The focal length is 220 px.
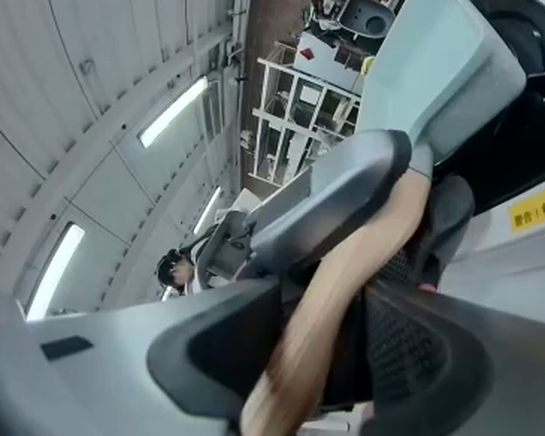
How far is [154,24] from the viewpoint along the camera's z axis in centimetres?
179.8

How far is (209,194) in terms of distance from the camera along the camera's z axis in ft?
17.417

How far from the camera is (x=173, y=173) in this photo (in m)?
3.920

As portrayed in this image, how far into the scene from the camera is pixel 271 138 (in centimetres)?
409.5

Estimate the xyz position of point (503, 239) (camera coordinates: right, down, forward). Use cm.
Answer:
(10.9, 1.7, 7.5)

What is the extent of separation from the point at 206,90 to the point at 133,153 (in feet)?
4.813

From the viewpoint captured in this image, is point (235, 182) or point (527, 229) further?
point (235, 182)

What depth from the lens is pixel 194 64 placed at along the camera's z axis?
2.663 metres

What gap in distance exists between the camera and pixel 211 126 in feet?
12.883

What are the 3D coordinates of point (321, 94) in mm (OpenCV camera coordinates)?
(643, -1706, 2759)

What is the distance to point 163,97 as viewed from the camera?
263.1 cm

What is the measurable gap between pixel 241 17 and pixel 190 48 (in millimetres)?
869

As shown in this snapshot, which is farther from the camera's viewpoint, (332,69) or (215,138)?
(215,138)

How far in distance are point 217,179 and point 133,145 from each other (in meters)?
2.637

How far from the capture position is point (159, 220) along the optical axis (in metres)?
3.723

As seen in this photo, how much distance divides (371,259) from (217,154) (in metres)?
4.891

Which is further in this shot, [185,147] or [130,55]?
[185,147]
